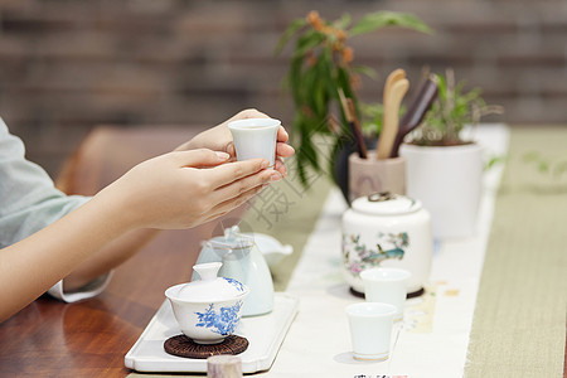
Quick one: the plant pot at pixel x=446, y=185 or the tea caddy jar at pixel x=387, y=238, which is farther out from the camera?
plant pot
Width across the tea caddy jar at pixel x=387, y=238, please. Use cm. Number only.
11.5
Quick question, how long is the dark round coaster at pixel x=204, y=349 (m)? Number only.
0.093
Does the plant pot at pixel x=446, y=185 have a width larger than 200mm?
no
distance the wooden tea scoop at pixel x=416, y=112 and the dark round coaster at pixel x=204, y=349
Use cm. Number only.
57.7
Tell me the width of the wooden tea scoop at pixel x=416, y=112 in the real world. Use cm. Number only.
2.5
